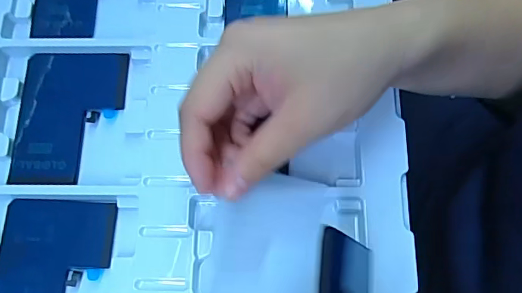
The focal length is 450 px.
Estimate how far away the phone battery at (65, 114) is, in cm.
28.7
